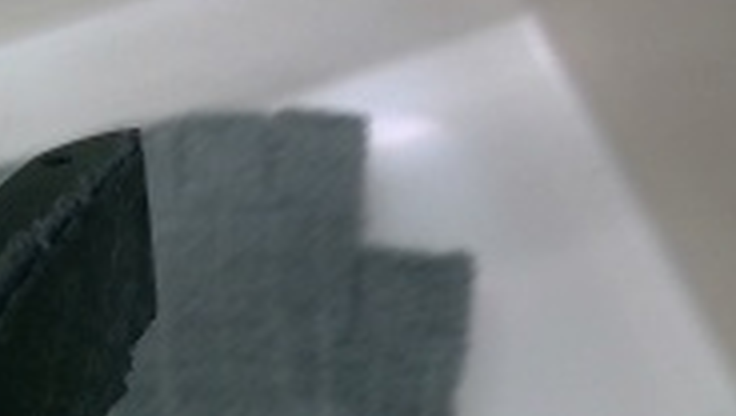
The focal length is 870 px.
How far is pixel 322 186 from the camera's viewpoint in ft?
0.792

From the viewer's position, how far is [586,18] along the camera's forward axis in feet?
0.798

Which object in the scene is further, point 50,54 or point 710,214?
point 50,54

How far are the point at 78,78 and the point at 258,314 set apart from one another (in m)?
0.087

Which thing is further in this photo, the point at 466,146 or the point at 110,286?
the point at 466,146

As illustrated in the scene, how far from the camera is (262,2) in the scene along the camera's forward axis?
0.854ft

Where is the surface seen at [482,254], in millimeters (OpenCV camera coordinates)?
(32, 12, 242)

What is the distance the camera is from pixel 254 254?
0.234 metres

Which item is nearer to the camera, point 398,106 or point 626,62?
point 626,62

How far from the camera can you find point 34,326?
0.073m

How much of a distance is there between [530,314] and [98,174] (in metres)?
0.171

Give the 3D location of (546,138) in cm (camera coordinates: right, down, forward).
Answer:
(5.3, -2.1, 25.3)

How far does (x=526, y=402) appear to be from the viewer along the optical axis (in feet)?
0.762

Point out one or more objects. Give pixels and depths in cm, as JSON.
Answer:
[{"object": "glove", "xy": [290, 346], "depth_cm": 22.8}]

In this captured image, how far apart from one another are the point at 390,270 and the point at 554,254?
4.7 centimetres

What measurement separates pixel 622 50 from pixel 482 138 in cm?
4.7

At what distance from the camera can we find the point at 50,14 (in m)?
0.250

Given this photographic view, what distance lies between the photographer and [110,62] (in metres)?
0.252
